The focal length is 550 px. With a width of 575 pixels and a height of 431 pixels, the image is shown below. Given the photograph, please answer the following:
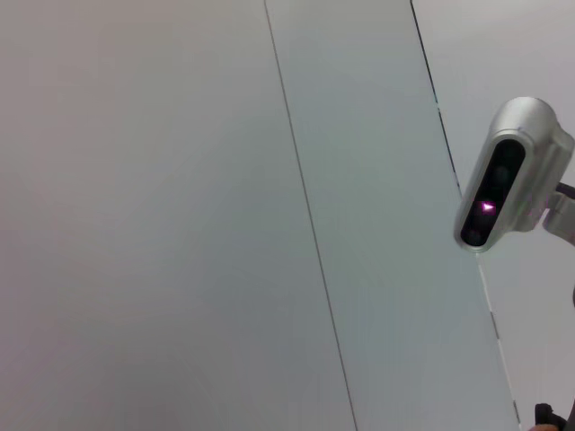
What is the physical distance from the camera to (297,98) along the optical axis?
0.71 metres

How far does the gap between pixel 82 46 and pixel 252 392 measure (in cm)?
37.0

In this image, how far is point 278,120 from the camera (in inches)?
26.47

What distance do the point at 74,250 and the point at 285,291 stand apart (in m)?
0.24

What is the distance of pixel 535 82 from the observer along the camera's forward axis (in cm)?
84.0

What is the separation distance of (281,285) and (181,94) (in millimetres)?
233

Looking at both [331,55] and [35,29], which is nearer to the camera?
[35,29]

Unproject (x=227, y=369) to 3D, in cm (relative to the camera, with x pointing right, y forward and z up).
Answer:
(-5.2, 53.6, -14.8)

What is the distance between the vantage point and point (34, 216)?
1.449 ft

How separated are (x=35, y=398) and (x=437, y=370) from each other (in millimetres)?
553

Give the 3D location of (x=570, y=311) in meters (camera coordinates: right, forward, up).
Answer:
(0.440, 0.841, -0.142)

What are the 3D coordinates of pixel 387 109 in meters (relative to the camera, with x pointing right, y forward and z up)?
(0.164, 0.846, 0.168)

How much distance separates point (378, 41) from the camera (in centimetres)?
87.3

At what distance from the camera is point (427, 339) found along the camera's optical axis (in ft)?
2.56

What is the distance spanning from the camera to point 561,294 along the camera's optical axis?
0.85 metres

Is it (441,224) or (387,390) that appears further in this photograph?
(441,224)

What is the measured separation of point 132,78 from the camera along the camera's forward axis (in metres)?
0.54

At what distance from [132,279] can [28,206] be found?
10.6cm

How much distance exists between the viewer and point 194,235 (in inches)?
21.45

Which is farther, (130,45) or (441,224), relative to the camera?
(441,224)

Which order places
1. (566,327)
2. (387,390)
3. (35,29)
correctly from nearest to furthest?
(35,29), (387,390), (566,327)

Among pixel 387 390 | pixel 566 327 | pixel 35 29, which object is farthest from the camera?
pixel 566 327

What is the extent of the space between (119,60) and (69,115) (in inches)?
3.34
